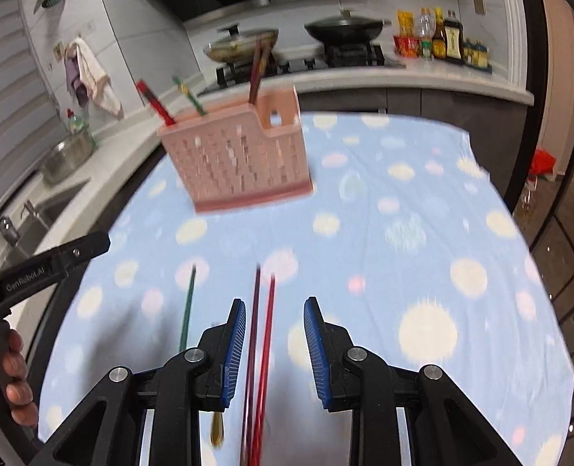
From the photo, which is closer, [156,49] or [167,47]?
[156,49]

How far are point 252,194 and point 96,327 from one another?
297 millimetres

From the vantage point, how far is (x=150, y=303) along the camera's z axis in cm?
27.6

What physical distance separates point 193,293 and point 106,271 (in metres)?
0.192

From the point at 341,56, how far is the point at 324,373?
1069 millimetres

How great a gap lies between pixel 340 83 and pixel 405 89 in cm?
21.2

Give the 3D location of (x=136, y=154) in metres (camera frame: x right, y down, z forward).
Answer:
(-0.380, -0.205, 0.548)

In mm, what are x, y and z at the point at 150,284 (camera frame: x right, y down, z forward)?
(-180, 68, 297)

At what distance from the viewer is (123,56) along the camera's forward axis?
585 millimetres

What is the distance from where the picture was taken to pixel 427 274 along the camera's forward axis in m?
0.239

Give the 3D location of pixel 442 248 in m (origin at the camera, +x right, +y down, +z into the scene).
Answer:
(0.180, 0.016, 0.256)

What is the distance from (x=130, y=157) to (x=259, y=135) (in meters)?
0.428

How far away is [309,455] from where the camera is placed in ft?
0.469

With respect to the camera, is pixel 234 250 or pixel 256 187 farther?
pixel 256 187

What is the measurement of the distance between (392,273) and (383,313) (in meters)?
0.048

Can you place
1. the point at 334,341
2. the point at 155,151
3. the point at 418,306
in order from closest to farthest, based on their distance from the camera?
the point at 334,341 → the point at 418,306 → the point at 155,151

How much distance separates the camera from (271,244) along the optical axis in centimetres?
30.8

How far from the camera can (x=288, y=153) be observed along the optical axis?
317 mm

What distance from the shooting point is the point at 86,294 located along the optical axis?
309 millimetres

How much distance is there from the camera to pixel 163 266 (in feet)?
1.040

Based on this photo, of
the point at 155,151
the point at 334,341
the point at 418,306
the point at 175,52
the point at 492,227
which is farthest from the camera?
the point at 175,52

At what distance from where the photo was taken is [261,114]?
32.9cm

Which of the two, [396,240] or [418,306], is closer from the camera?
[418,306]
